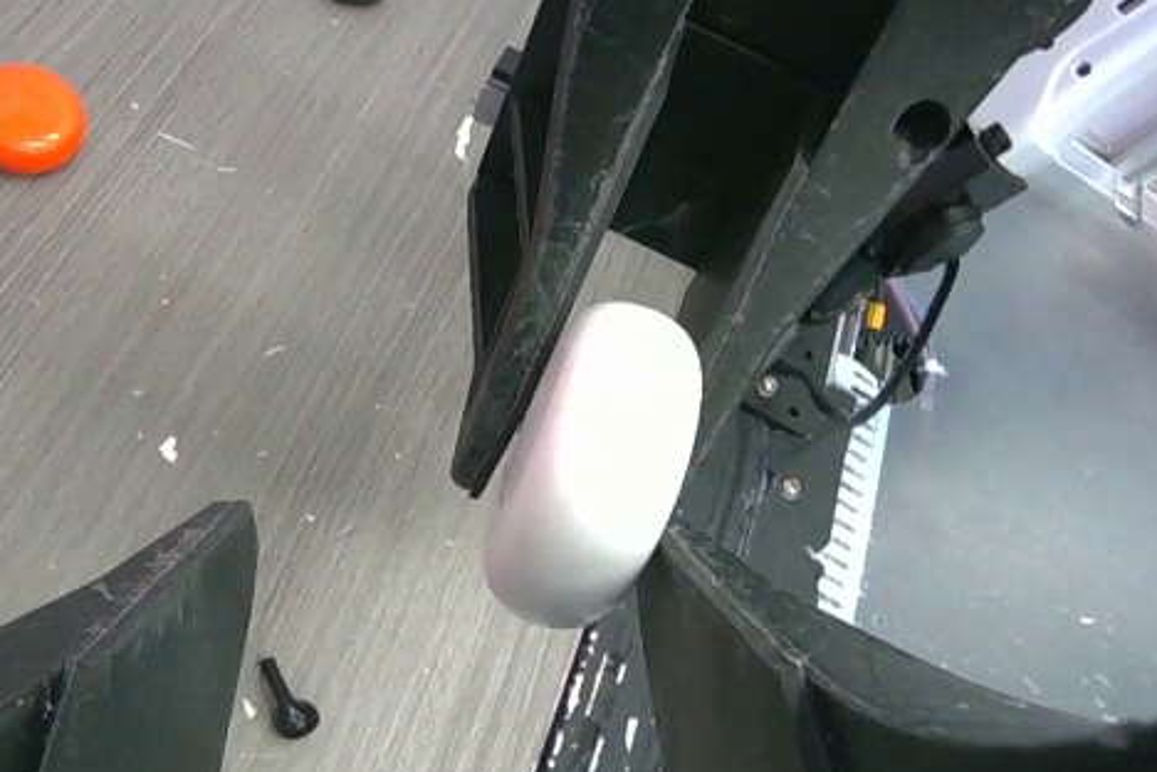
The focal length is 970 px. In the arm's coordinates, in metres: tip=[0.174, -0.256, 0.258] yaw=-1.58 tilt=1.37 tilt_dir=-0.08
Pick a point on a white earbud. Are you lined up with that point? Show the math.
White earbud: at (599, 454)
Spot straight below the gripper: (441, 524)
Error right in the image ≈ 0.010 m
Error up in the image ≈ -0.001 m
Image right, in the arm's axes = (cos(yaw), sin(yaw)) = (cos(-1.58), sin(-1.58)) = (-0.009, -1.000)
Image up, in the arm's axes = (-sin(yaw), cos(yaw)) = (1.000, -0.009)
Move = error right × image right + error up × image up = 0.010 × (-0.009, -1.000) + (-0.001) × (1.000, -0.009) = (-0.001, -0.010) m
New position = tip + move = (0.174, -0.256) + (-0.001, -0.010) = (0.173, -0.266) m
Length of the move = √((-0.001)² + (-0.010)²) = 0.010 m
Lined up (within 0.02 m)? 0.010 < 0.02, so yes
